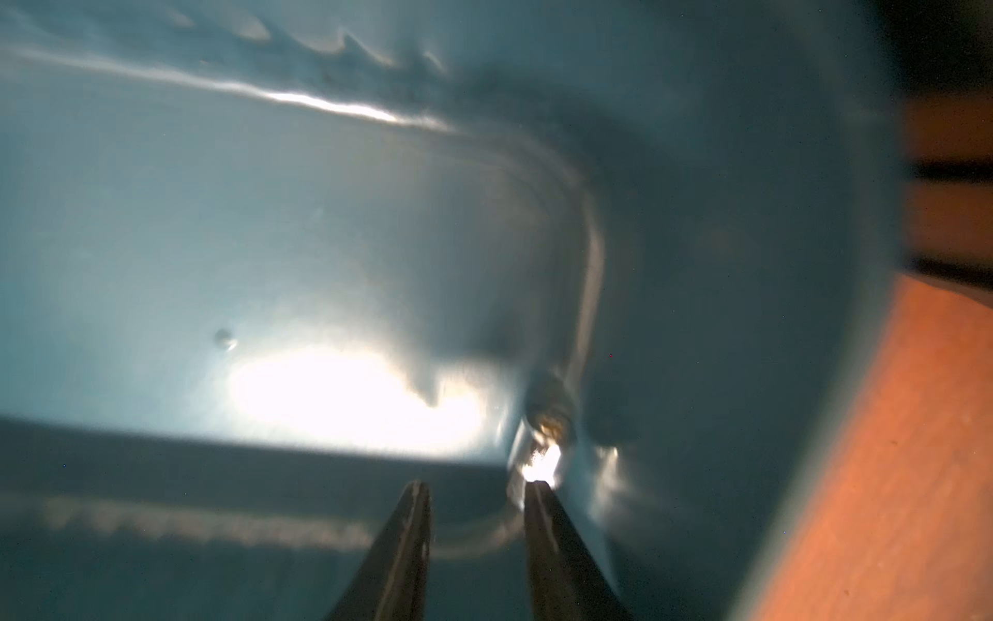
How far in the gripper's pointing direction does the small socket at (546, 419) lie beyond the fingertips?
2.6 cm
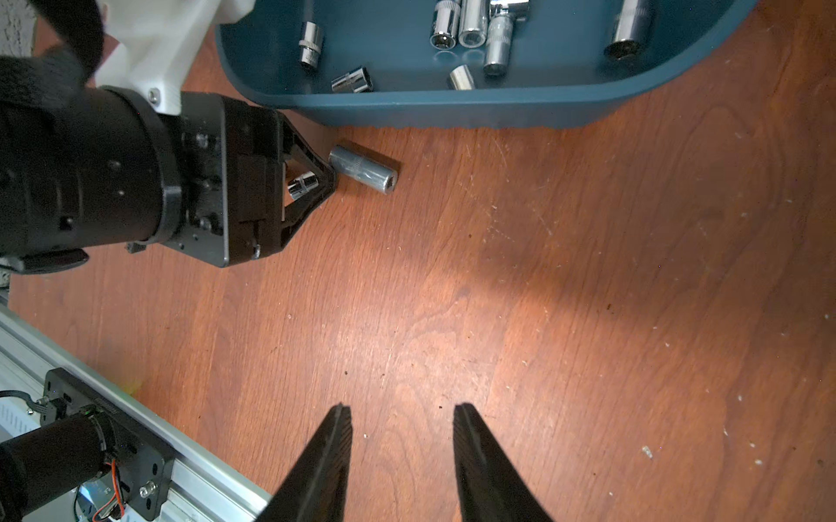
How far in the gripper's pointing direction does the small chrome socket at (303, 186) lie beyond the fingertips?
15.1 cm
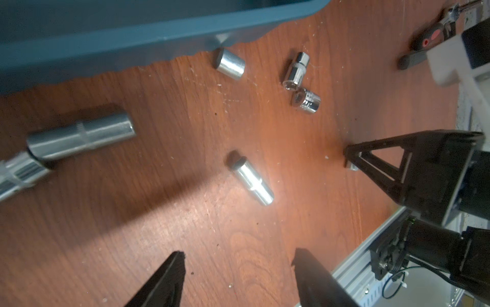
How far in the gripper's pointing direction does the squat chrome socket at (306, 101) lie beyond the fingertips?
10.9 cm
